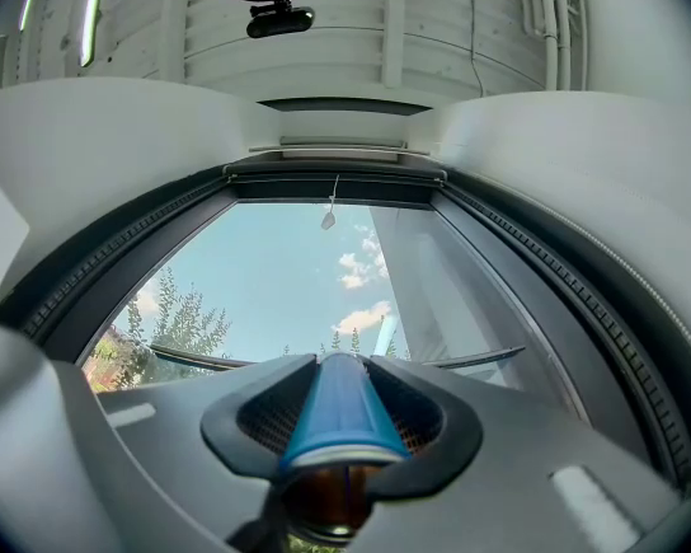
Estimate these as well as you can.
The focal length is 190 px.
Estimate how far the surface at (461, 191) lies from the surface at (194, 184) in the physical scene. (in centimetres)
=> 69.3 cm
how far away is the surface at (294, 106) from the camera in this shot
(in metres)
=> 0.957 m
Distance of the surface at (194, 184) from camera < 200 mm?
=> no
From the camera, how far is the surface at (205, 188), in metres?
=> 0.402 m
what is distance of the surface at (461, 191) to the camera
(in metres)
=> 0.420 m
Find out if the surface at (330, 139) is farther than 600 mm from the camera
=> yes
